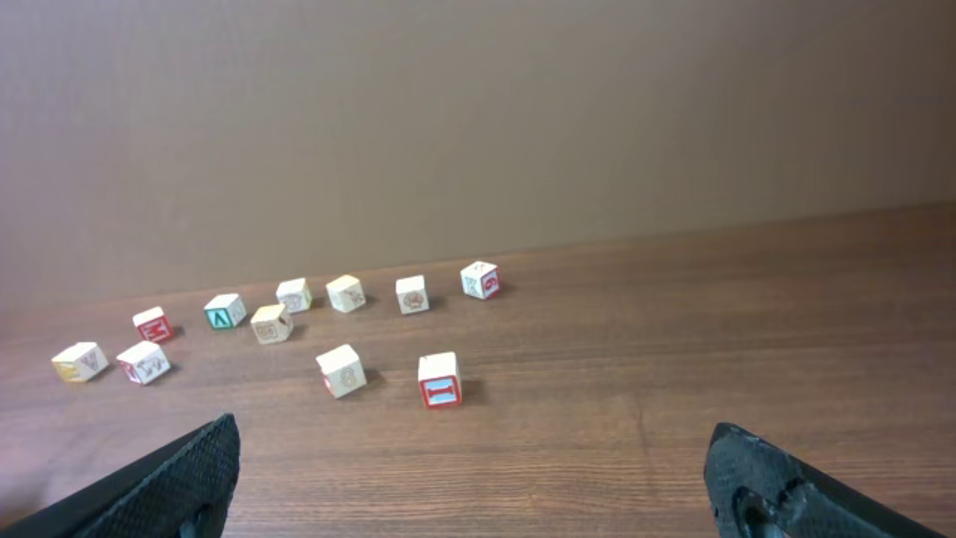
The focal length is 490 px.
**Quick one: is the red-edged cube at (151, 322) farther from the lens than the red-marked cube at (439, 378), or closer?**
farther

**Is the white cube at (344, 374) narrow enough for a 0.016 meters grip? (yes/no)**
no

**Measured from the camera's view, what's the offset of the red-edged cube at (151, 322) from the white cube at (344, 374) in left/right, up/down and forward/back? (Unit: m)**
0.262 meters left, 0.028 meters up and 0.144 meters forward

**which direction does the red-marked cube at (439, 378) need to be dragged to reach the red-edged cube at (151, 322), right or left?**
left

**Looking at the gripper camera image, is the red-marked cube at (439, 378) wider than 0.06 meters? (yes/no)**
no

